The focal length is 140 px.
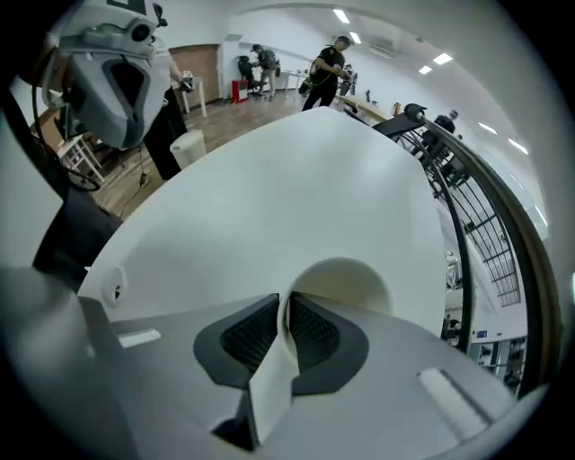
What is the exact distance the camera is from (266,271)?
0.167 metres

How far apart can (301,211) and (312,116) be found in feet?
1.634

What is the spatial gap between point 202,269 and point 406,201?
0.472 m

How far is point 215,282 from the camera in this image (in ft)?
0.491

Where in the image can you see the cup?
[347, 274]

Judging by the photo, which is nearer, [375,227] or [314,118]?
[375,227]

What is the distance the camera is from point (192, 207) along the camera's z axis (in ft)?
0.630

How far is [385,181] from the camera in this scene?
0.317m

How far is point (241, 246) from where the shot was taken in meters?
0.177

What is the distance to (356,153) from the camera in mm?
360

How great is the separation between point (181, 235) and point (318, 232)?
0.676 feet

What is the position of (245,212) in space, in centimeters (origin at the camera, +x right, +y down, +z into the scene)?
(-6.3, -2.4, 20.3)

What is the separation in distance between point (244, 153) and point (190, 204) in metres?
0.164

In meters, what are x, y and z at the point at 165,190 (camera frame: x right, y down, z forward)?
(-0.224, -0.069, 0.197)

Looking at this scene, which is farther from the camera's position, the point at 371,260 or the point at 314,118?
the point at 314,118

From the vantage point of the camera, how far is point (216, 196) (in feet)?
0.684

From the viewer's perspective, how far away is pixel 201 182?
0.217 meters
